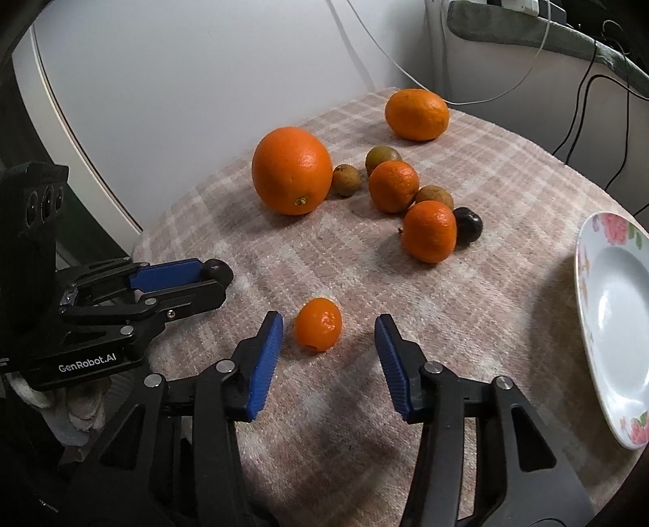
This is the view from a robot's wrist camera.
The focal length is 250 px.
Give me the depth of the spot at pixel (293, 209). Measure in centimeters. It's about 17.9 cm away.
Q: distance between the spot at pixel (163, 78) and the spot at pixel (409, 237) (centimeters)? ~31.8 cm
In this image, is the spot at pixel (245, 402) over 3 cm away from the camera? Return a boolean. True
